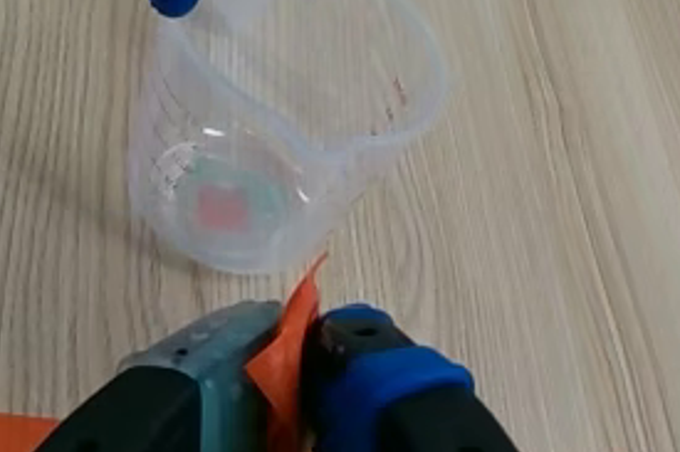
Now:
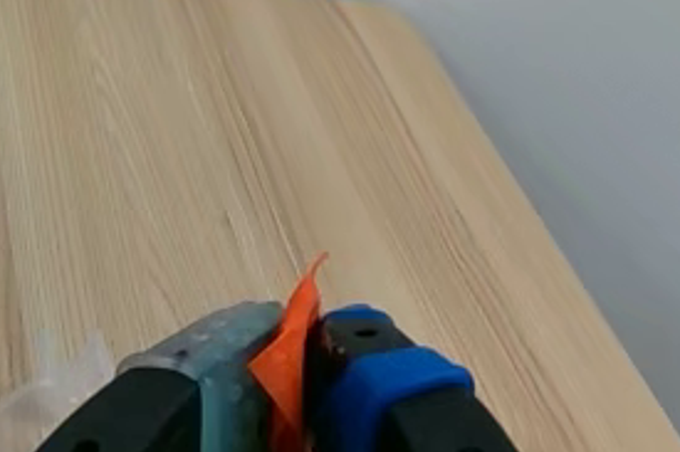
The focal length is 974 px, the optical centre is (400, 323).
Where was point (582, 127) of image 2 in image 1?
out of view
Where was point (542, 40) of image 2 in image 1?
out of view
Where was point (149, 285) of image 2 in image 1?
out of view
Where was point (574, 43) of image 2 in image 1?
out of view
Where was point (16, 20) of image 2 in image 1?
out of view
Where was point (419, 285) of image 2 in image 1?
[648, 47]
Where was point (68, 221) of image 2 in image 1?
out of view
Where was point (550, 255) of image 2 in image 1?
out of view
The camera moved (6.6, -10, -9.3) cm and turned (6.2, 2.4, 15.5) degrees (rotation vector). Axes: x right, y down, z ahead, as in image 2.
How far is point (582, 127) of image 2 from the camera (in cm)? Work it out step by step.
Same point in image 1: out of view, so can't triangulate
Depth ≈ 95.9 cm
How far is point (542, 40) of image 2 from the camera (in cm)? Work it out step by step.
Same point in image 1: out of view, so can't triangulate
Depth ≈ 91.6 cm
